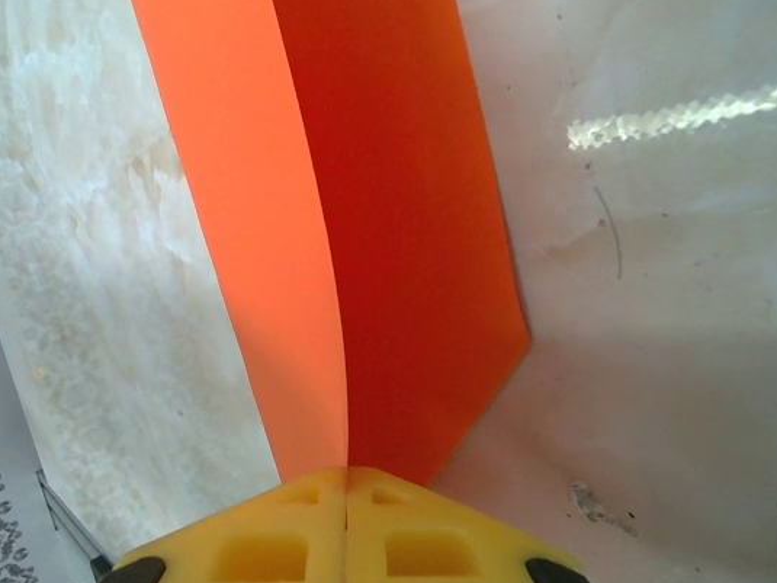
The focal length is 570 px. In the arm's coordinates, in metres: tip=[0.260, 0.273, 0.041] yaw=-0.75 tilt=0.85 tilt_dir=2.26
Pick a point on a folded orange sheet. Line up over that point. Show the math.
Folded orange sheet: pixel (375, 215)
Going straight down, the gripper lands at: (410, 457)
Offset right in the image ≈ -0.001 m
Offset up in the image ≈ 0.045 m
Image right, in the arm's axes = (cos(yaw), sin(yaw)) = (cos(-0.75), sin(-0.75)) = (0.732, -0.682)
Image up, in the arm's axes = (-sin(yaw), cos(yaw)) = (0.682, 0.732)
Move = offset right * image right + offset up * image up = -0.001 * (0.732, -0.682) + 0.045 * (0.682, 0.732) = (0.030, 0.034) m
Goal = tip + move = (0.260, 0.273) + (0.030, 0.034) = (0.290, 0.307) m
Length of the move = sqrt(0.030^2 + 0.034^2) = 0.045 m
Lined up before moving (within 0.02 m)? 0.045 >= 0.02, so no
